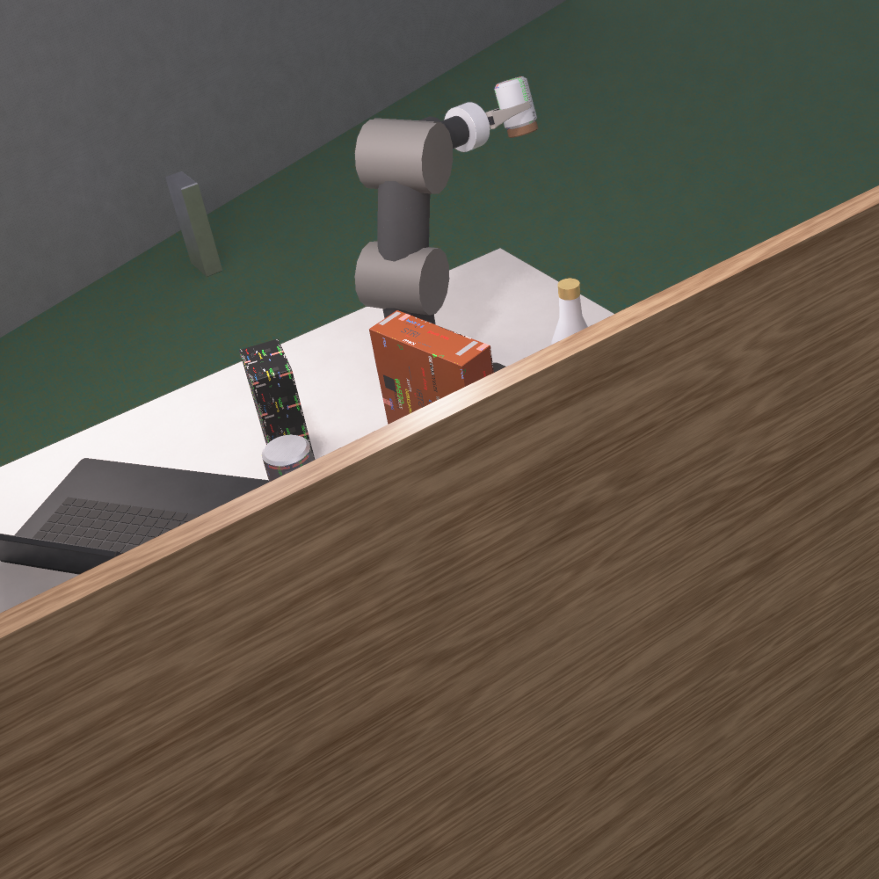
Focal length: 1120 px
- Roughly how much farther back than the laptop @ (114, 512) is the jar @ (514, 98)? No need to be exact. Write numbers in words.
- thirty-seven centimetres
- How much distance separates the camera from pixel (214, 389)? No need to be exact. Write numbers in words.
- one hundred eighty-seven centimetres
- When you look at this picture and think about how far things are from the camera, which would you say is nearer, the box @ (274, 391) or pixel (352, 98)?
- the box @ (274, 391)
